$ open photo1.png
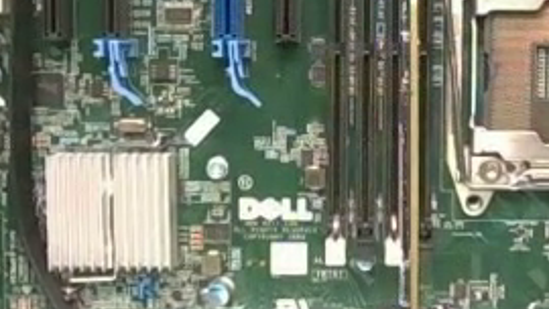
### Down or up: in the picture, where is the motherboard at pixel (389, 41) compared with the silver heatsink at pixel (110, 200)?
up

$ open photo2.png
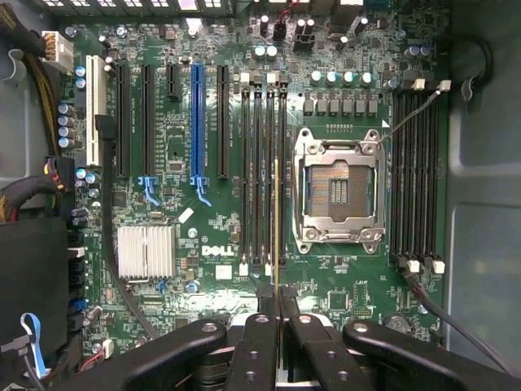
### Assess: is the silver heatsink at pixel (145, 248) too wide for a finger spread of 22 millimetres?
yep

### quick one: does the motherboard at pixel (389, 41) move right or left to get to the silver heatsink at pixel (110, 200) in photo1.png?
left

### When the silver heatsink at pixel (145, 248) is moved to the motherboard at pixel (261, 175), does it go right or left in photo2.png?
right

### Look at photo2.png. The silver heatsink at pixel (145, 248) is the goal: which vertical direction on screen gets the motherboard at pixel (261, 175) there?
down

